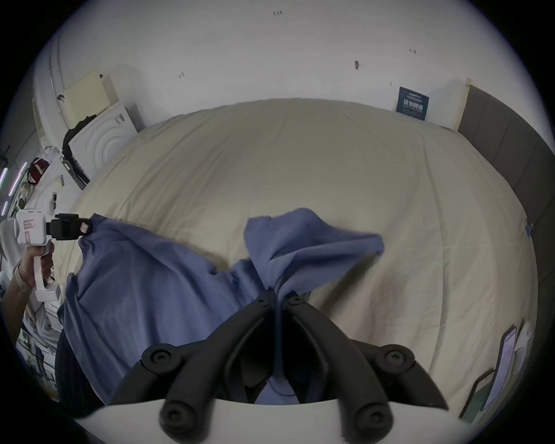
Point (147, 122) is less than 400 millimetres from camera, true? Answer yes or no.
no
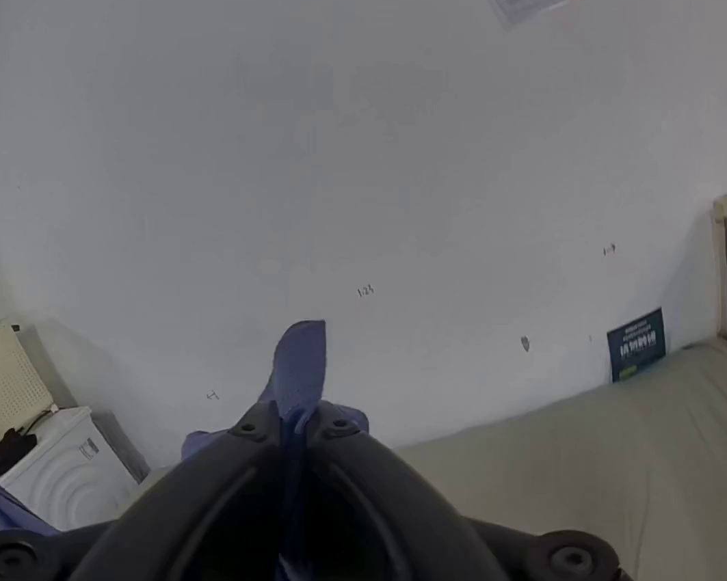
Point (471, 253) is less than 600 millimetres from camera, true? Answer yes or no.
no
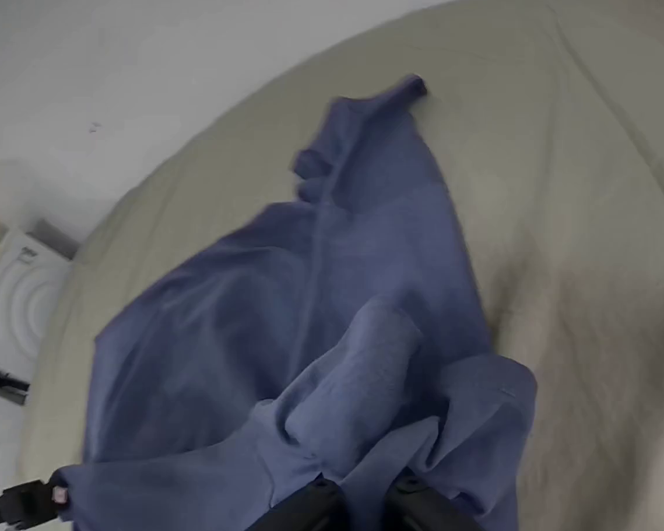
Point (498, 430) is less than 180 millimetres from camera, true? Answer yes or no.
yes
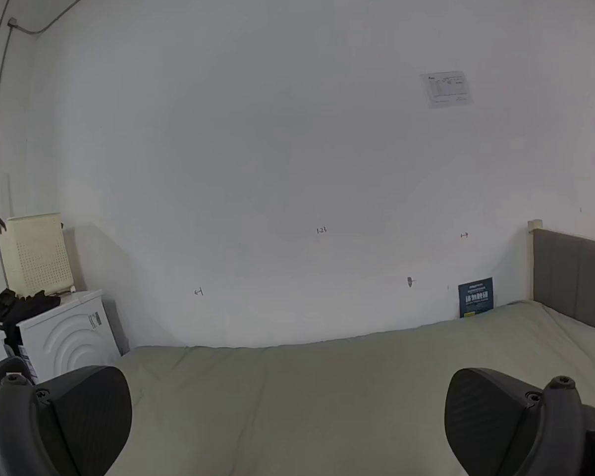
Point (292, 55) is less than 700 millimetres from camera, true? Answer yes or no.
no
